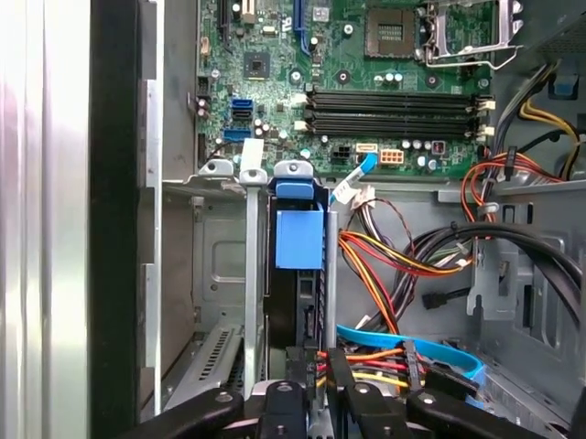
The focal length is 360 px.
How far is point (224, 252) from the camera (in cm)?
31.6
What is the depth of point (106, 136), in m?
0.142
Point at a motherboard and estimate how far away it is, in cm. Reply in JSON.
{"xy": [328, 80], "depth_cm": 29.9}
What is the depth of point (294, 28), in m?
0.290
